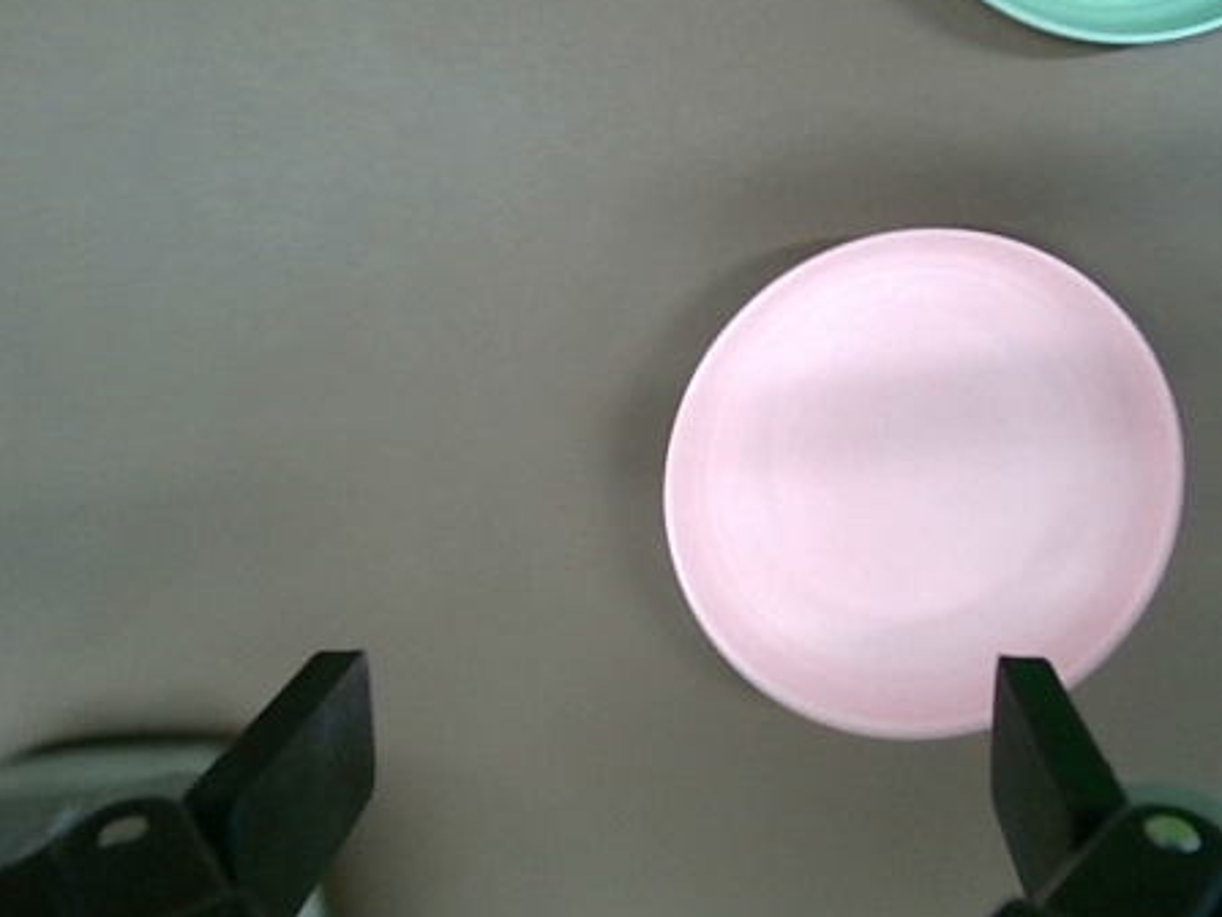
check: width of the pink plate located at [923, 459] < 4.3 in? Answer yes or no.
no
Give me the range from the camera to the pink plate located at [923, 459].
0.423 m
